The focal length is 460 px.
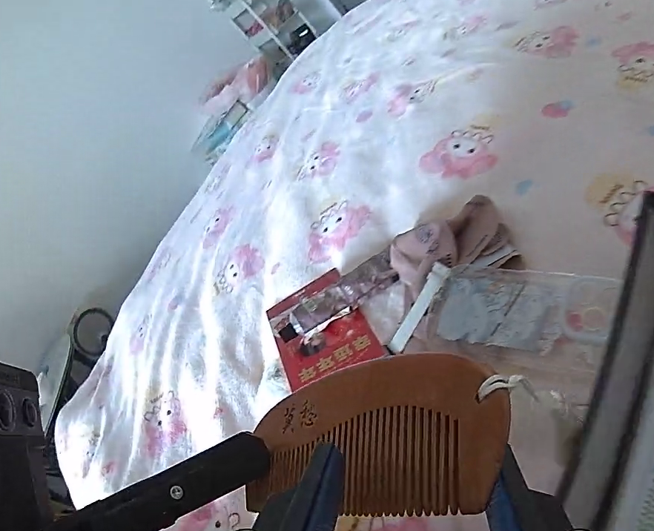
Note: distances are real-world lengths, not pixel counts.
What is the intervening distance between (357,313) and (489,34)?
0.466 m

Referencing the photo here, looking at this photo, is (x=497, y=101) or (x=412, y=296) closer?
(x=412, y=296)

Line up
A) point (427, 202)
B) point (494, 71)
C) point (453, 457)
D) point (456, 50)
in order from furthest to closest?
point (456, 50) > point (494, 71) > point (427, 202) > point (453, 457)

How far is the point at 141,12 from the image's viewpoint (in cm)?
194.4

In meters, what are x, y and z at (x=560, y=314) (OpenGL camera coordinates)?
(0.156, -0.030, -0.277)

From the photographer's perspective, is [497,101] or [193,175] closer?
[497,101]

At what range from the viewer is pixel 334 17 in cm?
266.5

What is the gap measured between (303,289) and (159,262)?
0.493 metres

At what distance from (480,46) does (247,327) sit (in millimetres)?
485

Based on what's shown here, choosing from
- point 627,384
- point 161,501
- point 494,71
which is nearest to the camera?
point 161,501

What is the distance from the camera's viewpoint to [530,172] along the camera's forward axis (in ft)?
1.234

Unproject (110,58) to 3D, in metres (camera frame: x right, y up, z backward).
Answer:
(-1.080, 1.024, -1.891)

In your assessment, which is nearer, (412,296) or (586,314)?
(586,314)

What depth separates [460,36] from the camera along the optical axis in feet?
2.117

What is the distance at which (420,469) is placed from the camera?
10.0cm

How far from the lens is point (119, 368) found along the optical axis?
2.342 ft

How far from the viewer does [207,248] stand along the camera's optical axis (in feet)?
2.292

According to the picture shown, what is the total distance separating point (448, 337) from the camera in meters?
0.322

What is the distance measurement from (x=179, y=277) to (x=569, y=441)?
2.005 feet

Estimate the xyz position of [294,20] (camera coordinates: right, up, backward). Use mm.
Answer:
(-239, 1409, -2360)

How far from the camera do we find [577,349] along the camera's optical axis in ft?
0.848

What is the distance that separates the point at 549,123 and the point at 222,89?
2044 millimetres

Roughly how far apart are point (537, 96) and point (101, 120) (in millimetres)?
2034
